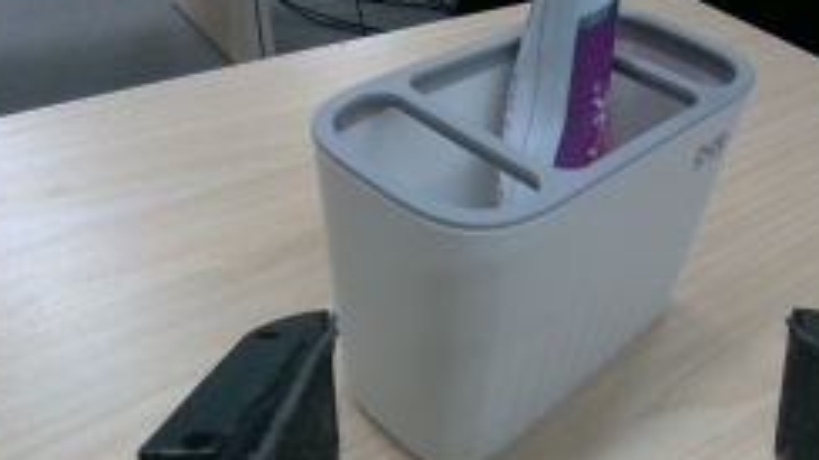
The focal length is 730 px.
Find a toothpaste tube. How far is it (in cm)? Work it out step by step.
Location: (555, 112)
Endpoints: (524, 30), (611, 36)
Size in pixels = sqrt((611 - 524)^2 + (36 - 30)^2) = 87 px
Actual size ≈ 3.0 cm
Depth = focal length * actual size / size in pixels = 730 * 3.0 / 87 = 25.2 cm
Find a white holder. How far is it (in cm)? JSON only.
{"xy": [495, 297], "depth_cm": 19.5}
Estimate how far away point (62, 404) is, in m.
0.261
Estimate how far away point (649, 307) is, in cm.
29.8
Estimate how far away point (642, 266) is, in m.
0.263
